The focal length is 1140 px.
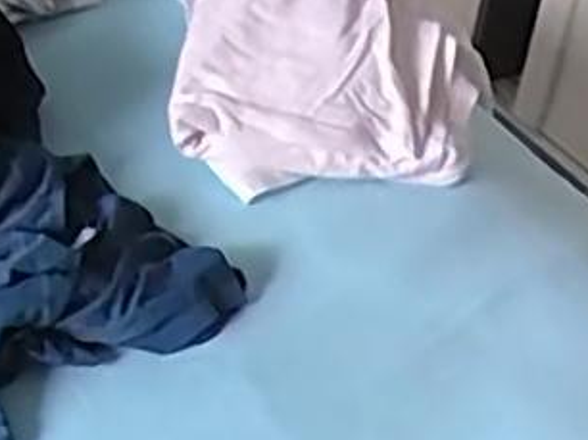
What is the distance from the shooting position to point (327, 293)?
23.60 inches

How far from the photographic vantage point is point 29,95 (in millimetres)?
661

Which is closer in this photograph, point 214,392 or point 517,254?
point 214,392

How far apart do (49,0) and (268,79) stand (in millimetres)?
205

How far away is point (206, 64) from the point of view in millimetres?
671

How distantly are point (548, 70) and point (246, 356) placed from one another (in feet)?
3.221

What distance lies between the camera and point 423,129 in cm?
66.5

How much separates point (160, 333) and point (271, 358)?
57 millimetres

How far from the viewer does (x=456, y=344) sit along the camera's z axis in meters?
0.581

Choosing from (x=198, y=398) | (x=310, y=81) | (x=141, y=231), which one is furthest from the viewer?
(x=310, y=81)

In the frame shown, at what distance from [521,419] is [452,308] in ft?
0.234

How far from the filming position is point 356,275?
0.610 meters

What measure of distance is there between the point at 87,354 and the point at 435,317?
17.8 centimetres

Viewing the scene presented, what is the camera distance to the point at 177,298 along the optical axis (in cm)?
55.9

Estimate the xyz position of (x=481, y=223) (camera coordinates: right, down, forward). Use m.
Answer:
(0.103, 0.002, 0.652)

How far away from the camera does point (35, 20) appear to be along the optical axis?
30.58 inches

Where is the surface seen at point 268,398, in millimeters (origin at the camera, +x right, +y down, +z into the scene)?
(-12, 86, 550)

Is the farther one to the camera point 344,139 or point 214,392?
point 344,139

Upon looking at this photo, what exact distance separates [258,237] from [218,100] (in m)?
0.085

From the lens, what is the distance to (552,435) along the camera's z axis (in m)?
0.547

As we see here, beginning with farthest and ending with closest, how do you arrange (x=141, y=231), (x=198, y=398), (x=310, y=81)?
(x=310, y=81)
(x=141, y=231)
(x=198, y=398)

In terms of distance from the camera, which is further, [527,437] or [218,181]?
[218,181]

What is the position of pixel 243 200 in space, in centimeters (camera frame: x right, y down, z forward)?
(-2.9, -1.1, 65.6)
